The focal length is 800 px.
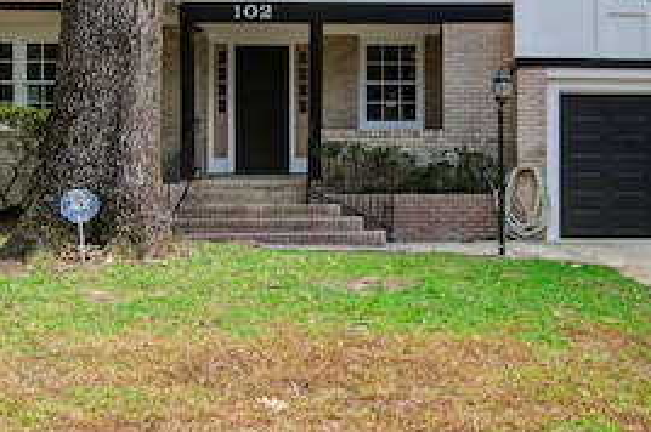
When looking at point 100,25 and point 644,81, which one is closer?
point 100,25

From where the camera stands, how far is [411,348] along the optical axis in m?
4.26

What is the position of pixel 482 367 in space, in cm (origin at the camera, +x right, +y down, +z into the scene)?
(77, 73, 388)

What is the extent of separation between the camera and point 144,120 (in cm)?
697

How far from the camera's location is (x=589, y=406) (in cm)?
330

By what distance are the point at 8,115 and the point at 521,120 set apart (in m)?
7.56

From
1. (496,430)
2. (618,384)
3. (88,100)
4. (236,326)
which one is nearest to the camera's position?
(496,430)

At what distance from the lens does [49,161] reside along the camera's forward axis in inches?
270

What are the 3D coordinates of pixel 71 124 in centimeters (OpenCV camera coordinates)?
(-203, -76, 682)

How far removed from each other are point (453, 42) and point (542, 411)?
30.6 feet

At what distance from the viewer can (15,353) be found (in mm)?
4083

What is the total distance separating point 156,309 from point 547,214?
7.11 m

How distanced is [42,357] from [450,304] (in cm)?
261

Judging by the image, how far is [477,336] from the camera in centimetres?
453

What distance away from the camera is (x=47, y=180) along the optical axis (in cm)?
684

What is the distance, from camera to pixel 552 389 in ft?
11.6

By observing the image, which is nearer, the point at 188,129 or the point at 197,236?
the point at 197,236

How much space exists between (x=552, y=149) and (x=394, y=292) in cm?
583

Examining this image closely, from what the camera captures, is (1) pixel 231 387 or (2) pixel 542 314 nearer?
(1) pixel 231 387

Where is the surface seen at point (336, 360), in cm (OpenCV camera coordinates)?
(7, 70, 402)

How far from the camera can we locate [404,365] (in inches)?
155

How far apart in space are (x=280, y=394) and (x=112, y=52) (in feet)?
13.8

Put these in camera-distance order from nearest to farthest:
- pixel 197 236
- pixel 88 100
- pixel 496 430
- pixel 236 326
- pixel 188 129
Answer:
pixel 496 430
pixel 236 326
pixel 88 100
pixel 197 236
pixel 188 129
